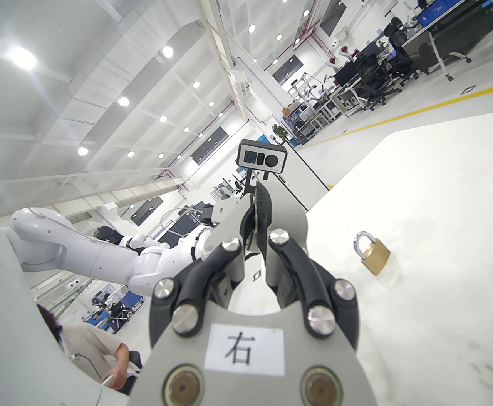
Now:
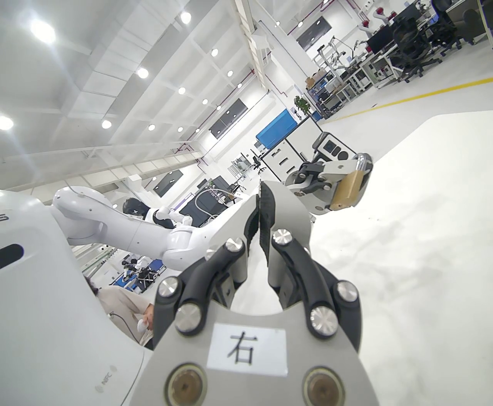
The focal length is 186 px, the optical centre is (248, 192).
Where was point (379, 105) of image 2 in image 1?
[349, 131]
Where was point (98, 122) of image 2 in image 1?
[74, 148]
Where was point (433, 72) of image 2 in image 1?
[394, 100]
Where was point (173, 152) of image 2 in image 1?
[152, 179]
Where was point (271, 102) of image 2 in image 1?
[251, 130]
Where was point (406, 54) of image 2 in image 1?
[369, 86]
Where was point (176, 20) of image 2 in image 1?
[159, 54]
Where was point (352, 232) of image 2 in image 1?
[325, 244]
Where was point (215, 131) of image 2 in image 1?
[196, 157]
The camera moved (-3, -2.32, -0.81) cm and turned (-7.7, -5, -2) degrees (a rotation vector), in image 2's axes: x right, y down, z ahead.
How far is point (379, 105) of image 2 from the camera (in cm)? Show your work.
Same point in image 1: (349, 131)
Lens distortion: small
With the camera's turn undone = (349, 131) rotated by (7.7, 5, 2) degrees = (381, 102)
Shift in y = 102 − 105 = -3 px, too small to triangulate
Estimated depth ≈ 356.6 cm
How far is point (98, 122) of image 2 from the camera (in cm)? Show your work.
Same point in image 1: (74, 148)
Lens distortion: too large to triangulate
Estimated depth ≈ 346.2 cm
